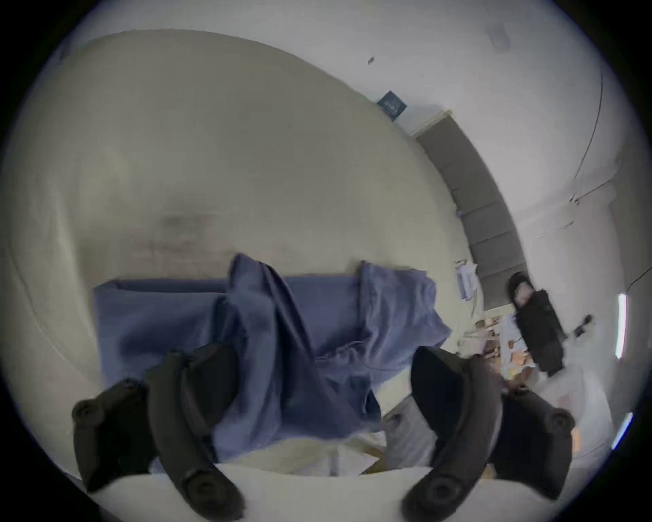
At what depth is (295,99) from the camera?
12.00 inches

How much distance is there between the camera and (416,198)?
0.51m

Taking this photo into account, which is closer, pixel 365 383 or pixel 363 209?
pixel 365 383

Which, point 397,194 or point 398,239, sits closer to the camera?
point 398,239

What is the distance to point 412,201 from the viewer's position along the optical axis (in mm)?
483

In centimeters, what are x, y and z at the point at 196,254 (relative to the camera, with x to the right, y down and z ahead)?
(-10.9, -0.6, 13.7)

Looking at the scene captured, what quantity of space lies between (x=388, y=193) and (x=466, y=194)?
28.69 inches

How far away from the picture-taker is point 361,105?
576mm

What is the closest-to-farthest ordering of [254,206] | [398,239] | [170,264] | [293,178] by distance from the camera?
[170,264] < [254,206] < [293,178] < [398,239]

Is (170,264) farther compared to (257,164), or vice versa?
(257,164)

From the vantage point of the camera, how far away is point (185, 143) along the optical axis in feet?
0.48

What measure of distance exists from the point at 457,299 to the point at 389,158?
49.0cm

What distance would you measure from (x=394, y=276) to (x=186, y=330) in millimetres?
277

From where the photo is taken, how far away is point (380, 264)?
0.30 metres

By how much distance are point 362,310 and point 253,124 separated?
290 mm

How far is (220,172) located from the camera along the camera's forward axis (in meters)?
0.17

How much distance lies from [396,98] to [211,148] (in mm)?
1153

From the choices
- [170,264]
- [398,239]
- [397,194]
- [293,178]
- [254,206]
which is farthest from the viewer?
[397,194]

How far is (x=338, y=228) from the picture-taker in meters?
0.26

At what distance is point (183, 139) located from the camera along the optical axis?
145 millimetres

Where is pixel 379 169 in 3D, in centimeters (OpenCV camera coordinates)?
(12.6, -21.9, 41.2)

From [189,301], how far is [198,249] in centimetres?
4.5

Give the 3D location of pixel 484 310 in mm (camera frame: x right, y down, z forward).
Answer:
(752, 233, 698)
